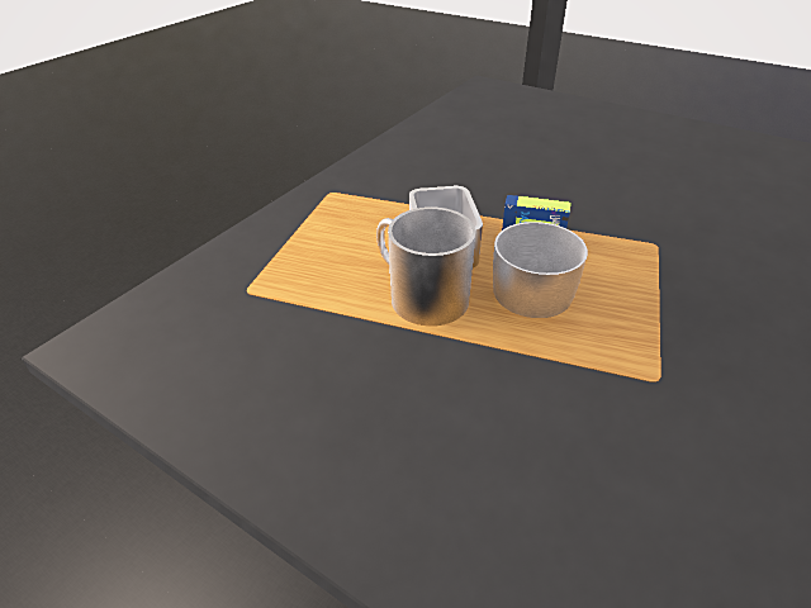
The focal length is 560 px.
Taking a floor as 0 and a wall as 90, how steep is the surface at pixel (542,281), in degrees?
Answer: 90
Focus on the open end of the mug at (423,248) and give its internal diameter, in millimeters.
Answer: 91
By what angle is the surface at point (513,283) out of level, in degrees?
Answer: 88
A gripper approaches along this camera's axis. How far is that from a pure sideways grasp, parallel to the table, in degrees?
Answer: 41
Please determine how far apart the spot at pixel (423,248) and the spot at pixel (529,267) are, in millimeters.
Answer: 148
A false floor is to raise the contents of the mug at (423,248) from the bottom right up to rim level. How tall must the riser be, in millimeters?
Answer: 96
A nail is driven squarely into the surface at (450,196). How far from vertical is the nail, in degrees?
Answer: 90
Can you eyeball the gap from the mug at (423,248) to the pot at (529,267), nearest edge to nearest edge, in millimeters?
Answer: 28
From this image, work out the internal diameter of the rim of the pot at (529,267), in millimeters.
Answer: 104
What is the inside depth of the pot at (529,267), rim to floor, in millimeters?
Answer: 67
